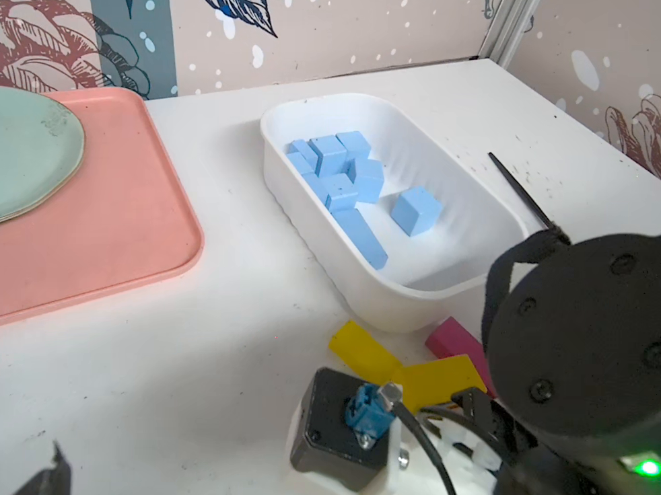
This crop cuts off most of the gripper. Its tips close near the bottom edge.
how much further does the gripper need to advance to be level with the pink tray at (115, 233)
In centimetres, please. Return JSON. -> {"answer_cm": 28.4}
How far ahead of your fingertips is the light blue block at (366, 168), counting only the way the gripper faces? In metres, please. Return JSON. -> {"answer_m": 0.374}
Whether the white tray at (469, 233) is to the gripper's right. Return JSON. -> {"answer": true}
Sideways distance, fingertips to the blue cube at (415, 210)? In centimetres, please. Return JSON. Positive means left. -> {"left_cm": -12.8}
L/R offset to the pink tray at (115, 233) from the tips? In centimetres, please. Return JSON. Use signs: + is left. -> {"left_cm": 14.1}
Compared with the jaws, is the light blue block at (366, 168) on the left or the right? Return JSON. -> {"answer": "right"}
